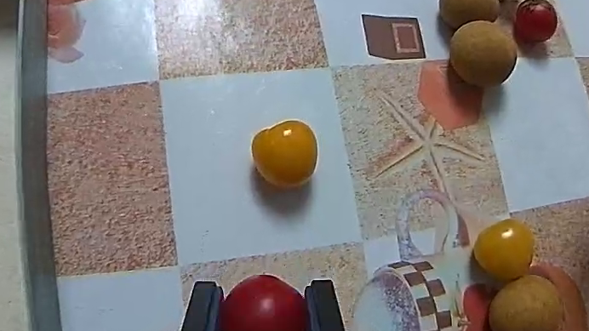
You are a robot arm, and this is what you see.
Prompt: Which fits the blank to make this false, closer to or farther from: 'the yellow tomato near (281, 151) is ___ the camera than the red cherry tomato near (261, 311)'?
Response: closer to

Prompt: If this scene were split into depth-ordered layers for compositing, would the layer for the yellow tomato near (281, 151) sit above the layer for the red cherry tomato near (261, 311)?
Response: no

